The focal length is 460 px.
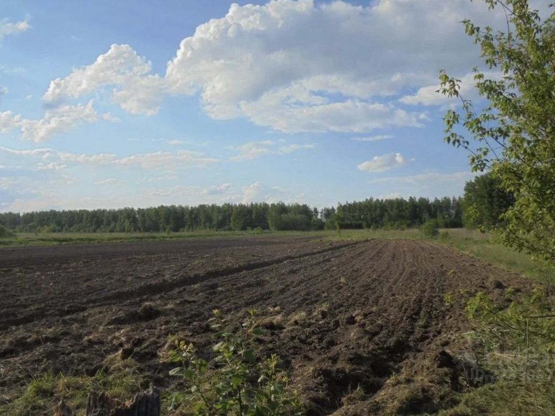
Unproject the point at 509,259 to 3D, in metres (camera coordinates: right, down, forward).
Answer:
(12.64, 2.83, 24.46)

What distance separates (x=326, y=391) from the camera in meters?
6.22

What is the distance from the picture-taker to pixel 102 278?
18.7 metres

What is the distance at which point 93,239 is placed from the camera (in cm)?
5767

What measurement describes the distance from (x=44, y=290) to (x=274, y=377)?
13.0 metres

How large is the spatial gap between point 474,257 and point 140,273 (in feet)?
74.1

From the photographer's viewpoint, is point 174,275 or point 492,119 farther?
point 174,275

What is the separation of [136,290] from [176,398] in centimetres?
1341

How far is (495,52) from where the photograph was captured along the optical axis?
5.00 metres

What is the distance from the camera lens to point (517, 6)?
16.4ft

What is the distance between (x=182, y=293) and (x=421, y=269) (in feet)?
41.0

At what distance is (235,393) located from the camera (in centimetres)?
512

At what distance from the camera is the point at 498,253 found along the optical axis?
91.3 ft

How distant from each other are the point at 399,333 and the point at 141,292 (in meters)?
9.52

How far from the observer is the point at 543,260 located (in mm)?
5214

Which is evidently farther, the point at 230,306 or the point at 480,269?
the point at 480,269

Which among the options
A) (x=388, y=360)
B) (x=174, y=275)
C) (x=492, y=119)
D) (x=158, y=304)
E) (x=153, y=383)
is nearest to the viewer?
(x=492, y=119)

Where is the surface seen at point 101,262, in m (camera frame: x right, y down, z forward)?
(-10.24, 3.15, 27.25)

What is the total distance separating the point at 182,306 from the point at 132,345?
433 cm

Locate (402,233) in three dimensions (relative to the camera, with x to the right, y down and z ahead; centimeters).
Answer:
(2075, 428, 7516)

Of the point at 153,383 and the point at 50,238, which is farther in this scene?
the point at 50,238

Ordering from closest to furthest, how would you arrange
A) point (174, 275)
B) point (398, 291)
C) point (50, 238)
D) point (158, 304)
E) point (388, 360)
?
point (388, 360), point (158, 304), point (398, 291), point (174, 275), point (50, 238)

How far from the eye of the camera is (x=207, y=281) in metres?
18.1
